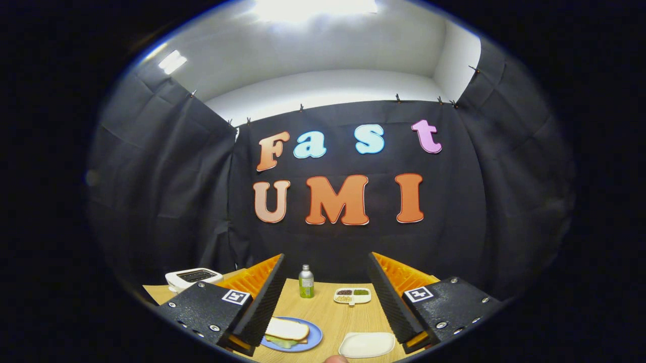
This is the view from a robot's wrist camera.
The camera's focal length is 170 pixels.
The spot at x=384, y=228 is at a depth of 83.5 cm.
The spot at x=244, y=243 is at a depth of 108.6 cm.
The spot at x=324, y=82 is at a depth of 220.9 cm.
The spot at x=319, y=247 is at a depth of 90.1 cm.
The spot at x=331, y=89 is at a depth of 216.1 cm.
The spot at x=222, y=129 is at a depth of 116.3 cm.
